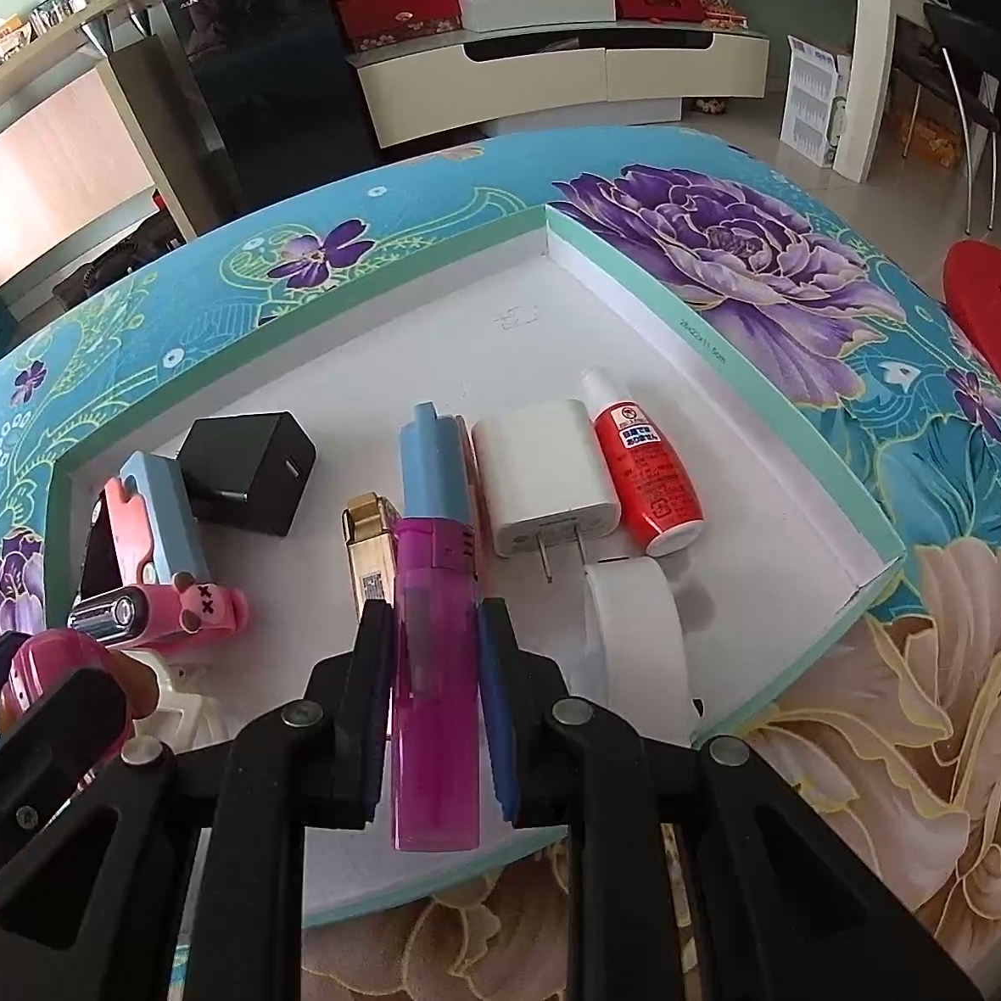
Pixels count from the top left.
Input: The white charger seen at x=540, y=462 — how wide is it in reality in cm? No need to be exact.
Output: 4 centimetres
Input: which one is more distant the purple lighter seen at x=437, y=808 or the gold lighter seen at x=366, y=516
Output: The gold lighter
Input: Tell me the distance between the purple lighter seen at x=437, y=808 and the white charger seen at x=540, y=462. Report lengths in cm. No need to be exact.
Output: 11 centimetres
